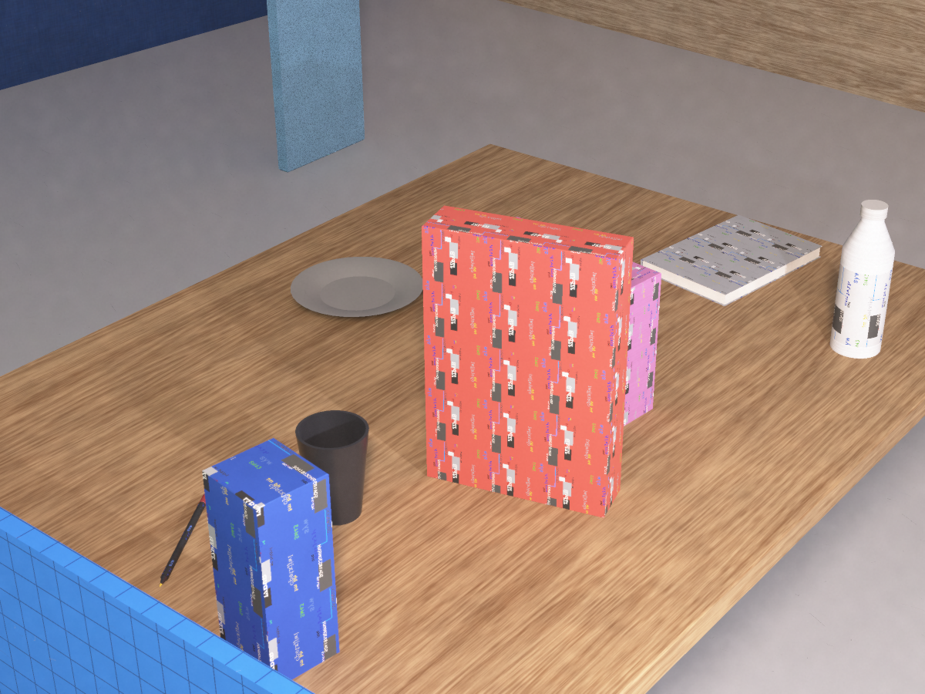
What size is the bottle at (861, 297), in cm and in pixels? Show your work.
Real size ~ 19.1 cm
Opposite edges: (853, 357), (875, 199)
Apparent size = sqrt((875 - 853)**2 + (357 - 199)**2) = 160 px
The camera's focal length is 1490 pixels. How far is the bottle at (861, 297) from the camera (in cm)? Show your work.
Distance = focal length * real size / apparent size = 1490 * 19.1 / 160 = 177.9 cm
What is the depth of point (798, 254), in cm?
197.9
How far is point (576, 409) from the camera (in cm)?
144.4
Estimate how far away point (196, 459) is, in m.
1.59
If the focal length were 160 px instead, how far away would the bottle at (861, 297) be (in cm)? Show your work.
Distance = focal length * real size / apparent size = 160 * 19.1 / 160 = 19.1 cm
